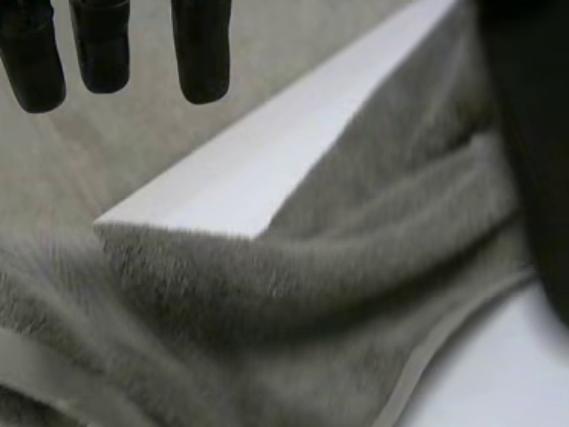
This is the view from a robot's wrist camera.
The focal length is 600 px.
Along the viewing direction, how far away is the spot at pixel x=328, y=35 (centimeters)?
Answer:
93.1 centimeters from the camera.
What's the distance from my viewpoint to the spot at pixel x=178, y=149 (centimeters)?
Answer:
Its depth is about 79.7 centimeters.
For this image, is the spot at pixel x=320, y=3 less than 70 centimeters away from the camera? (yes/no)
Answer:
no
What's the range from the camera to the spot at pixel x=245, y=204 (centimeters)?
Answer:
54.3 centimeters from the camera.
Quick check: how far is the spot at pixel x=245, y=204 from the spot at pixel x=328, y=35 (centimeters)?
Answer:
Roughly 47.2 centimeters in a straight line.
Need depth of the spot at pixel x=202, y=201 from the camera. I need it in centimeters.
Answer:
It's roughly 60.9 centimeters from the lens.
